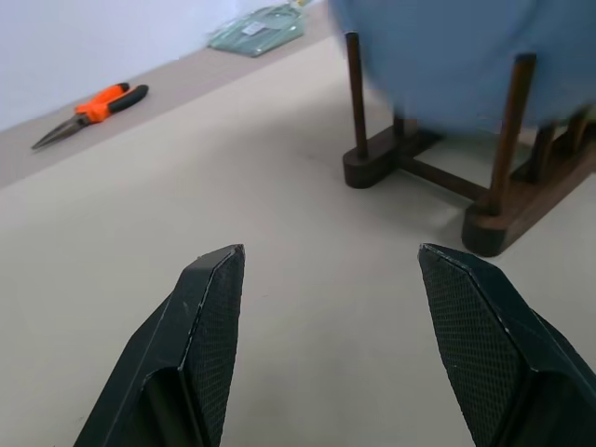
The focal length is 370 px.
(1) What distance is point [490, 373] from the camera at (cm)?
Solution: Approx. 6.7 centimeters
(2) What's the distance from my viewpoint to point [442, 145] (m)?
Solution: Approx. 0.274 meters
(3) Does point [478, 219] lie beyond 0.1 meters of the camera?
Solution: Yes
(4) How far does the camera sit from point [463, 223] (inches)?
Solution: Approx. 7.6 inches
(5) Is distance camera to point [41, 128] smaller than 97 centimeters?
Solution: Yes
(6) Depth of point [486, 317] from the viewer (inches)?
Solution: Approx. 2.7 inches
